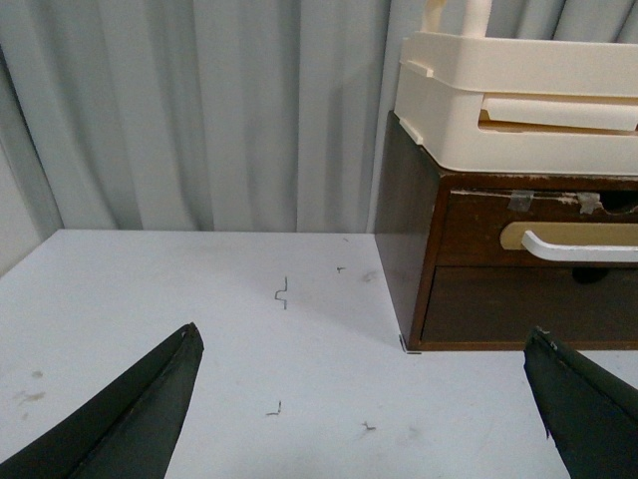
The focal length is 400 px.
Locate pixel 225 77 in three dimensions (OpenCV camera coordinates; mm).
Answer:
(-129, -233, 550)

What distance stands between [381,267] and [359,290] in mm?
74

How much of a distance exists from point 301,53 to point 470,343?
0.427m

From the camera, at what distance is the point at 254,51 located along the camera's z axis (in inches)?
21.22

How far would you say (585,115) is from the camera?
1.082 feet

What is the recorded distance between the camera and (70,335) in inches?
18.28

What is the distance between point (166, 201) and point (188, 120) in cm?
13.8

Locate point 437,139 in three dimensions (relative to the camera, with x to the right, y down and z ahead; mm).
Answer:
(108, -97, 363)

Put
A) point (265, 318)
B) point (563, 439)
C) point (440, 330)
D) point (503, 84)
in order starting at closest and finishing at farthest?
1. point (563, 439)
2. point (503, 84)
3. point (440, 330)
4. point (265, 318)

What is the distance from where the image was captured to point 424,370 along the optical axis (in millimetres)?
428

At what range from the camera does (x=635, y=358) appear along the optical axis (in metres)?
0.450

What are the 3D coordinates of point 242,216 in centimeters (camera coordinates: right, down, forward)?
(-12.8, -4.9, 66.9)

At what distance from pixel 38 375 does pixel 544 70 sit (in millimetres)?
554

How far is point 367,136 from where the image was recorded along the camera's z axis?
603 millimetres

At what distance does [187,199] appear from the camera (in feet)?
2.153

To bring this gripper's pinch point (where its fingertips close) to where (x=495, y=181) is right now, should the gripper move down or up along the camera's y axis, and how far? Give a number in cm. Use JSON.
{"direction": "up", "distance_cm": 7.8}

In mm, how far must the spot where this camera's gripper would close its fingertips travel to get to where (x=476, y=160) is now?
289

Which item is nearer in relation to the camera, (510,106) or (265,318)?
(510,106)

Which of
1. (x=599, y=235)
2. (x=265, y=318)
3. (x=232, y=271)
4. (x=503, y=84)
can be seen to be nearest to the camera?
(x=503, y=84)

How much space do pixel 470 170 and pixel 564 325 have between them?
226 mm

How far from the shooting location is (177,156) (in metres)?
0.614

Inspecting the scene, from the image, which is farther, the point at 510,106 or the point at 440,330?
the point at 440,330

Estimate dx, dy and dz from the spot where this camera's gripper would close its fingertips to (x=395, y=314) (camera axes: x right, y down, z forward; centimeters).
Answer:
(8.9, 6.7, 40.6)

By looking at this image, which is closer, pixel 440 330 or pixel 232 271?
pixel 440 330

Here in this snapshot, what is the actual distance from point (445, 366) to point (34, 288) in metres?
0.544

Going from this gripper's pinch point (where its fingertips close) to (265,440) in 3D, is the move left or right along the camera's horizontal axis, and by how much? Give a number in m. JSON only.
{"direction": "left", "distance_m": 0.056}

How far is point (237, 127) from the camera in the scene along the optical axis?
1.933 ft
